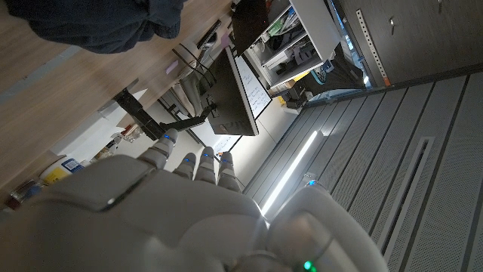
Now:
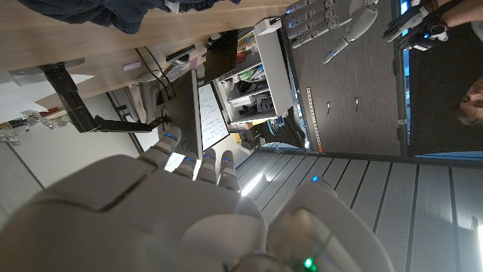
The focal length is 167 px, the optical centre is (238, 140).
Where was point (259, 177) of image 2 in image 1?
[314, 135]
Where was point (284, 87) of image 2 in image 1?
[325, 22]
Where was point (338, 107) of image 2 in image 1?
[408, 19]
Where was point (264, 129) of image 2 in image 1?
[309, 81]
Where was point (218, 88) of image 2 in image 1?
[249, 55]
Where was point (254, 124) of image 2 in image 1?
[297, 79]
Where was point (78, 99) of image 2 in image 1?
[146, 114]
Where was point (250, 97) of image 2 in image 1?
[285, 51]
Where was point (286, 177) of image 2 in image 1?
[346, 126]
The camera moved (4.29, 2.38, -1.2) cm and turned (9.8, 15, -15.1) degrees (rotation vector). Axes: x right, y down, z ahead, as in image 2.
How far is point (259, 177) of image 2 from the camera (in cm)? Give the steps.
Match in image 1: (314, 135)
Lens distortion: small
Corrected for the turn = (314, 135) rotated by (-9.8, -15, 15.1) degrees = (262, 176)
Parallax in x = 262 - 259 = 3 px, too small to triangulate
Depth ≈ 231.0 cm
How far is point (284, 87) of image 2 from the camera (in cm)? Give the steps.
Match in image 1: (325, 22)
Lens distortion: small, but non-square pixels can throw off triangulation
Depth ≈ 214.2 cm
